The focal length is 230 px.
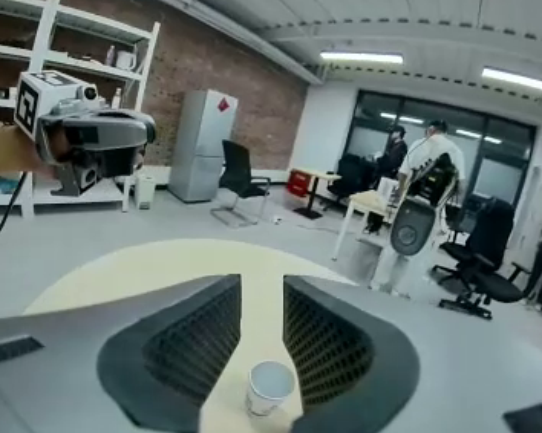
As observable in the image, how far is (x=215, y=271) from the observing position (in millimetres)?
732

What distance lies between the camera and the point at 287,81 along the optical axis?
409.4 cm

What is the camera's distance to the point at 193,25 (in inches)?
89.84

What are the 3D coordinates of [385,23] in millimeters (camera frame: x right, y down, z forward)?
(1452, -2231, 2021)

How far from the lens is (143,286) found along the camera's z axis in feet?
1.88

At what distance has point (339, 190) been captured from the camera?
4.37 m

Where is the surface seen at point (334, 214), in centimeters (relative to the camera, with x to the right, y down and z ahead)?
(114.1, -0.4, 416.8)

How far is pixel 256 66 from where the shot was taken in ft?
11.10

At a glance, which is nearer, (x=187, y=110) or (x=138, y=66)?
(x=138, y=66)

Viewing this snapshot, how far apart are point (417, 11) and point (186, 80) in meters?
2.97

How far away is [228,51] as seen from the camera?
286.6 centimetres

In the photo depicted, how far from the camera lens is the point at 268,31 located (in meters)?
2.97

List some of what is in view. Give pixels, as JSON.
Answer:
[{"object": "cup", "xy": [271, 386]}]

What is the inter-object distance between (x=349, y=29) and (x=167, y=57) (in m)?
2.43

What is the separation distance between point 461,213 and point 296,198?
3083 millimetres

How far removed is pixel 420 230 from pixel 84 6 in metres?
3.75

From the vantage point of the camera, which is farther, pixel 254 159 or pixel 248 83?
pixel 254 159

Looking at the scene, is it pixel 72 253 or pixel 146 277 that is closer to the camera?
pixel 146 277
